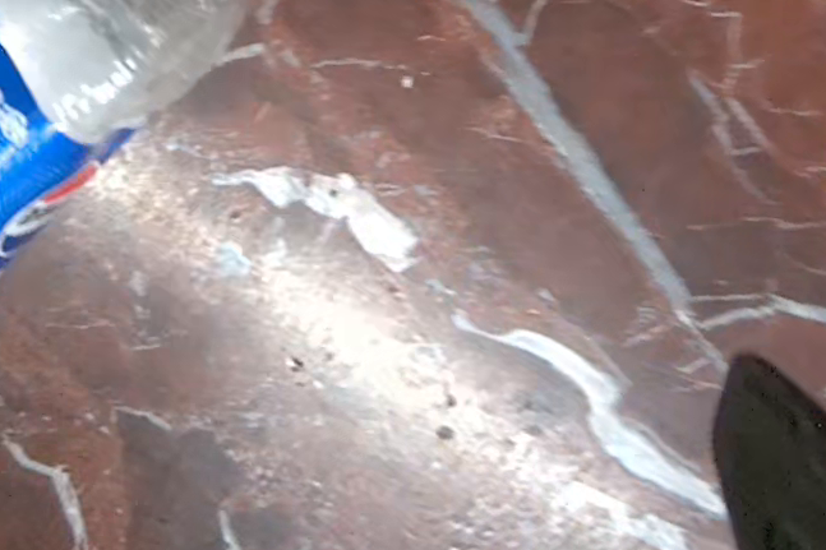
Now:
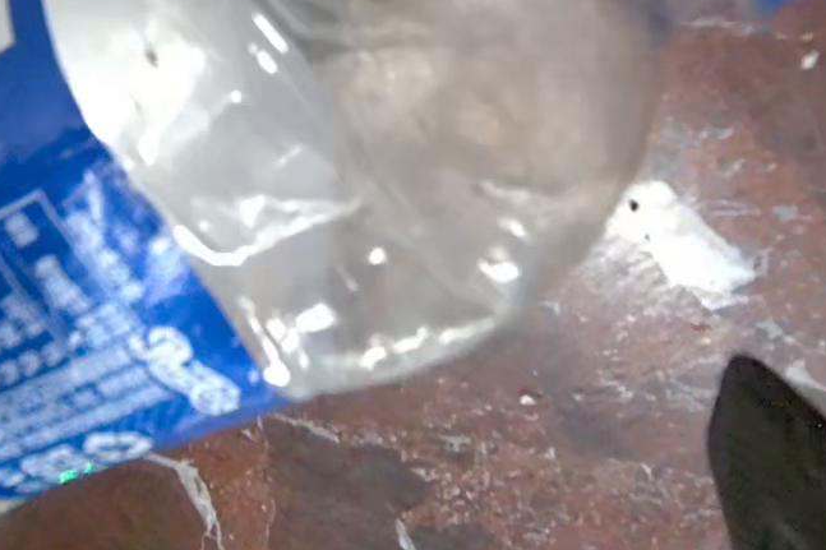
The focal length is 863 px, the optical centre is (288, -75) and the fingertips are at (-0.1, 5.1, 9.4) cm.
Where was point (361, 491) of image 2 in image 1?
[191, 481]
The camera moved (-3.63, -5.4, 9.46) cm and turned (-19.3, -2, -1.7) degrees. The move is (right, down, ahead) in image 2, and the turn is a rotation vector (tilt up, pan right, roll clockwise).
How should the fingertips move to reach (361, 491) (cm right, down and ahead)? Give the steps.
In image 1: (191, 481)
Lens distortion: small
Corrected for the turn = (191, 481) rotated by (19.3, 2, 1.7) degrees = (222, 129)
Shift in y = 129 - 491 = -362 px
Pixels from centre = 129 - (-75) = 204 px
Depth = (focal length × move down - pixels from centre × move ahead) / shift = (863 × (-5.4) - 204 × 9.46) / (-362) = (-4660.2 - 1929.84) / (-362) = -6590.04 / (-362) = 18.2 cm
Right of the camera ≈ 1.5 cm
Down from the camera ≈ 11.2 cm
From the fingertips = (right, down, depth) - fingertips = (1.5, 11.2, 18.2) - (-0.1, 5.1, 9.4) = (1.6, 6.1, 8.8) cm
If I closed now, would that point be between the fingertips? no
